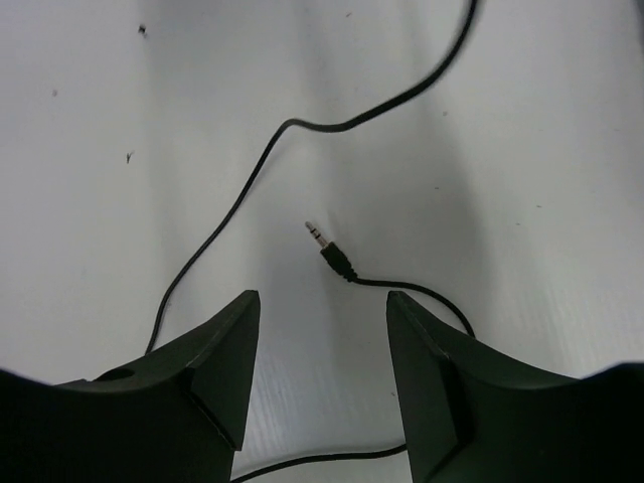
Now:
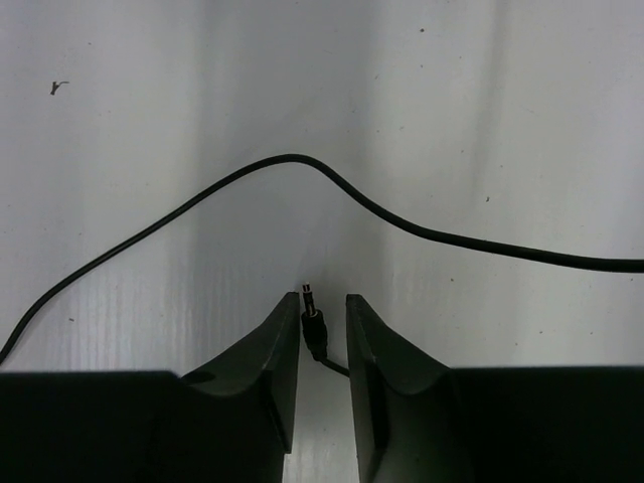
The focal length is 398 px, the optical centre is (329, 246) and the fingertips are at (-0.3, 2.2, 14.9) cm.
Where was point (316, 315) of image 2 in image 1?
[327, 247]
